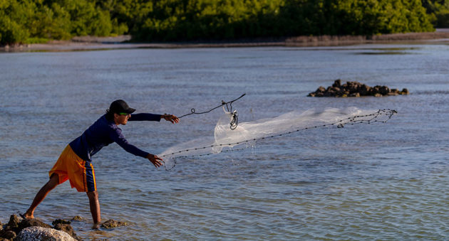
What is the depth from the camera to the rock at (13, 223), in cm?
1626.6
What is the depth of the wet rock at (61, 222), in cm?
1728.1
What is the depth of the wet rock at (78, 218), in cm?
1801.6
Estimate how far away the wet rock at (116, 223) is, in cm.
1735.9
